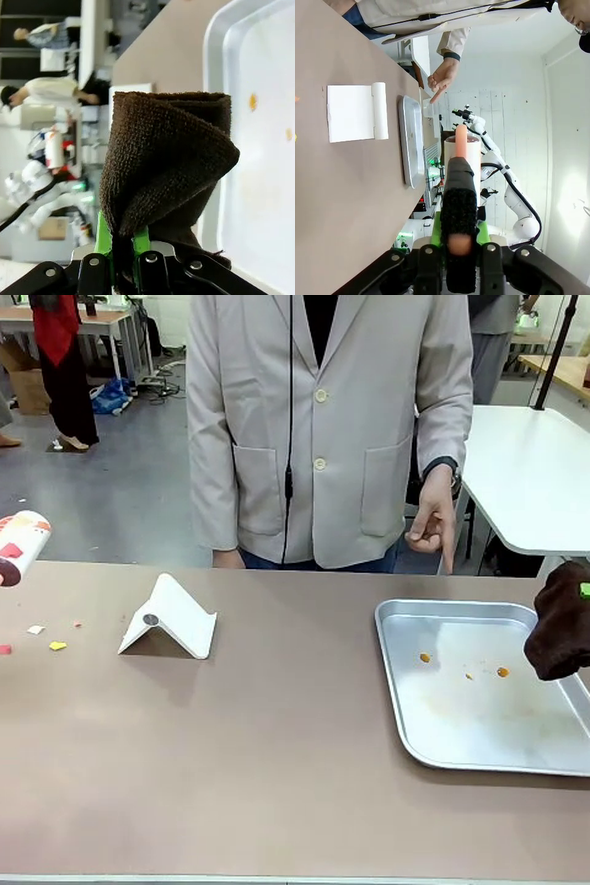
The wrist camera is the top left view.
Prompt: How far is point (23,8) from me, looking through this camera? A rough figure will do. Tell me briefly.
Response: Looks like 474 centimeters.

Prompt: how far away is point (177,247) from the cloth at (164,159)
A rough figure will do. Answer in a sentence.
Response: It's about 4 centimeters.

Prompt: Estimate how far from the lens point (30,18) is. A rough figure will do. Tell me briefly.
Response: 479 centimeters from the camera.

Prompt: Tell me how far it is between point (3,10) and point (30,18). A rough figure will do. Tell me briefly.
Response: roughly 59 centimeters

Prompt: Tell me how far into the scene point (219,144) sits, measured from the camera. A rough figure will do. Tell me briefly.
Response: About 13 centimeters from the camera.

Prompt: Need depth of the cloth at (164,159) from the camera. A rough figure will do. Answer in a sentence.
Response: I'd estimate 13 centimeters.

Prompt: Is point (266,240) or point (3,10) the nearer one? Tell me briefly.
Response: Point (266,240), I think.

